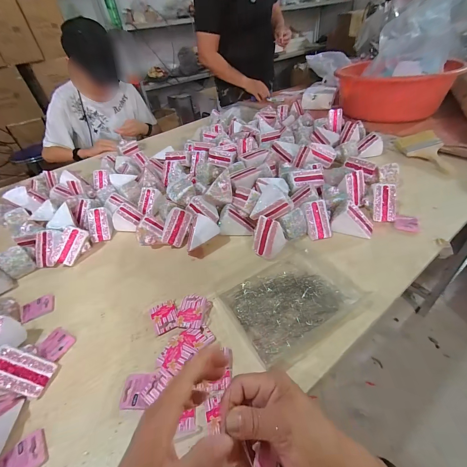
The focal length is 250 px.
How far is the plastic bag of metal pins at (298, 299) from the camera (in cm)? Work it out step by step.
Edges: (251, 346), (349, 278)
Actual size ≈ 22.3 cm
Apparent size = sqrt((349 - 251)^2 + (346 - 278)^2) = 119 px
Depth = focal length * actual size / apparent size = 250 * 22.3 / 119 = 46.8 cm
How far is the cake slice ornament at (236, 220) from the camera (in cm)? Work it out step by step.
Edges: (218, 223), (255, 223)
Actual size ≈ 8.9 cm
Apparent size = 255 - 218 = 37 px
Depth = focal length * actual size / apparent size = 250 * 8.9 / 37 = 60.1 cm
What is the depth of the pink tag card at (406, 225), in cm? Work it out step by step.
Edges: (393, 222), (419, 226)
Actual size ≈ 5.9 cm
Apparent size = sqrt((419 - 393)^2 + (226 - 222)^2) = 26 px
Depth = focal length * actual size / apparent size = 250 * 5.9 / 26 = 56.7 cm
